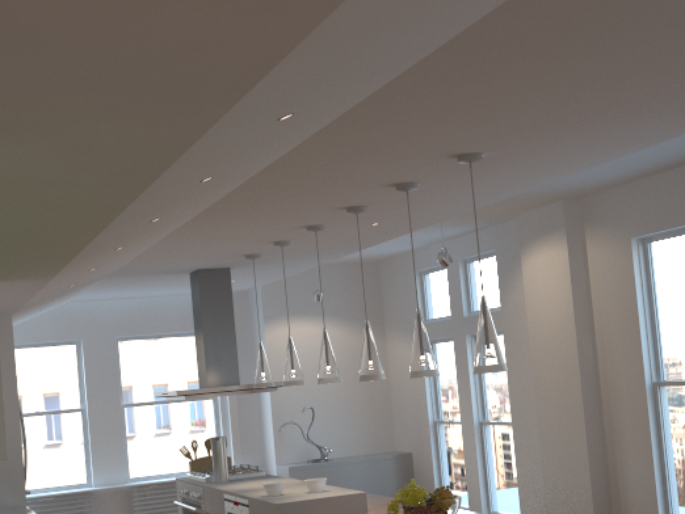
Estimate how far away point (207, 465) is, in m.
9.840
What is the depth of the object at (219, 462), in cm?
899.8
